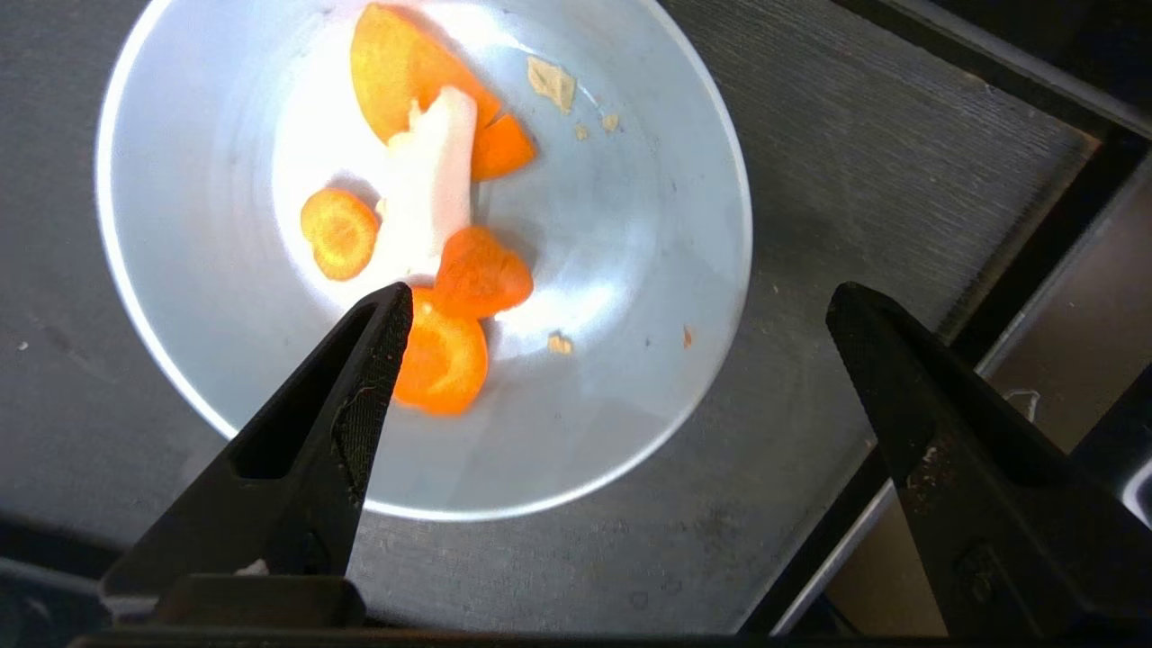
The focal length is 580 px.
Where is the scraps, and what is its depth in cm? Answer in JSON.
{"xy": [445, 360], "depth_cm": 14.8}
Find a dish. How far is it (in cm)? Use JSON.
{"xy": [584, 226], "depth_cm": 15.7}
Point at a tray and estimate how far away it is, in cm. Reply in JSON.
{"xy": [855, 179], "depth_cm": 15.3}
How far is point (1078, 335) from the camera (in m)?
0.172
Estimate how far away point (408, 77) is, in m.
0.138
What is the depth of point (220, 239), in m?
0.138
